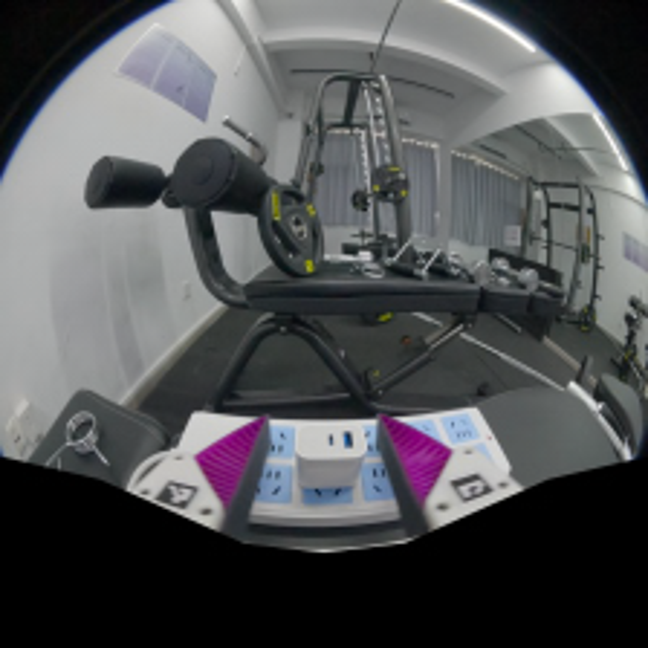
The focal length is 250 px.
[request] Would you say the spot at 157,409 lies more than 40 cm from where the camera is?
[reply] yes
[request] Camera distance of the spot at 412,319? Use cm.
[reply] 203 cm
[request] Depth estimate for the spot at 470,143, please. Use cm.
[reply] 258 cm
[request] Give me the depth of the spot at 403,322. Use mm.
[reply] 1965 mm
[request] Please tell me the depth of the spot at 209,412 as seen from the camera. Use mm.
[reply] 880 mm
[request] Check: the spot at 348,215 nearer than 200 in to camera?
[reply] yes
